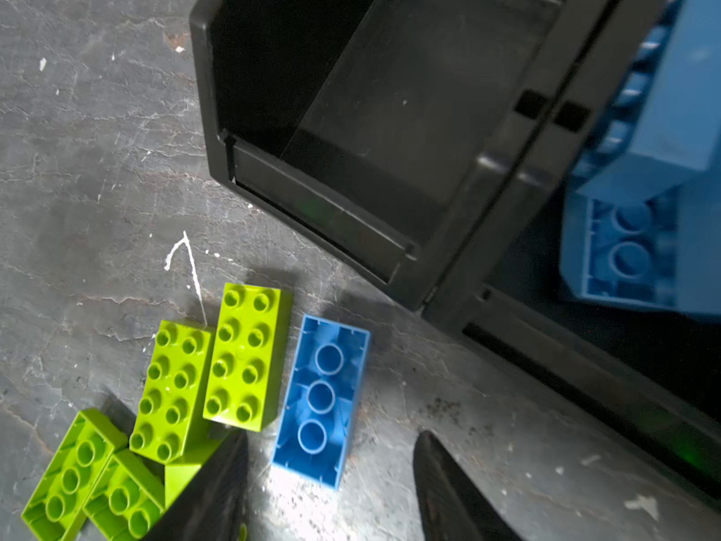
Consider two statements: the lime green lego at (54,517) is to the right of the blue brick at (316,429), and the lime green lego at (54,517) is to the left of the blue brick at (316,429). Which statement fails, the first claim or the second claim?
[A] the first claim
[B] the second claim
Answer: [A]
Hauling the blue brick at (316,429) over to the green brick at (171,425), which side of the blue brick at (316,429) is the trailing side, right or left?
[A] left
[B] right
Answer: [B]
In a per-half count of items, which half's total, left or right, does the green brick at (171,425) add to?
[A] left
[B] right
Answer: [A]
Taking the top-left corner as the origin, which would have the minimum y pixel coordinate, the blue brick at (316,429) or the lime green lego at (54,517)?
[A] the lime green lego
[B] the blue brick
Answer: [B]
Scanning the photo from top to bottom, do you reach the green brick at (171,425) before the lime green lego at (54,517)?
[A] yes
[B] no
Answer: [A]
